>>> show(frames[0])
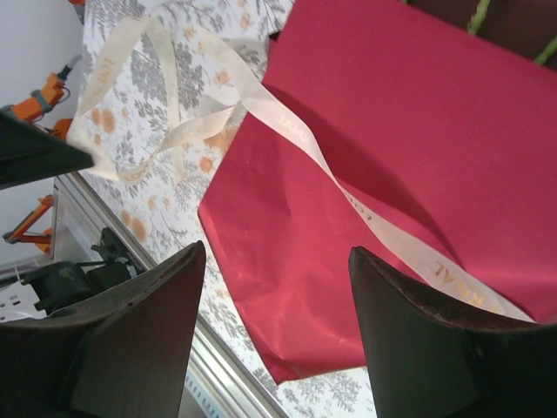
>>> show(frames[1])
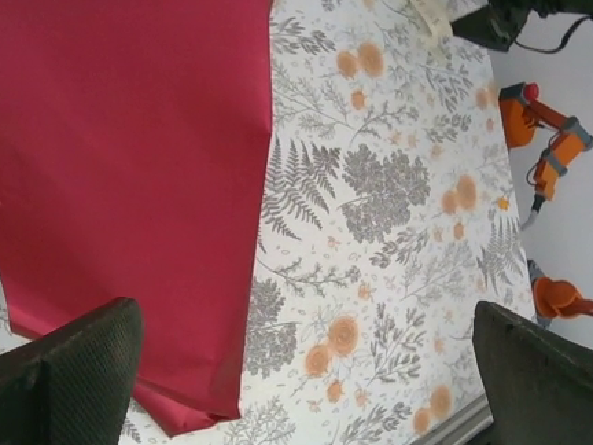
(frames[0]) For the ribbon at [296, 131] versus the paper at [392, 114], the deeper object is the ribbon.
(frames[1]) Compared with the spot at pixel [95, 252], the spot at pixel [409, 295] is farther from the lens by 26.7cm.
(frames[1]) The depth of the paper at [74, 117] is 34.8cm.
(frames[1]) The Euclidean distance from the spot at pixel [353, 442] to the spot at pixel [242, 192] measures 28.1cm.
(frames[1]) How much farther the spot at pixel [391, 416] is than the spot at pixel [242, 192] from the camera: 12.7cm.
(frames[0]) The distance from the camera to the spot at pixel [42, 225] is 78.3cm.
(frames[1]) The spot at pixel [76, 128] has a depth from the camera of 34.9cm.
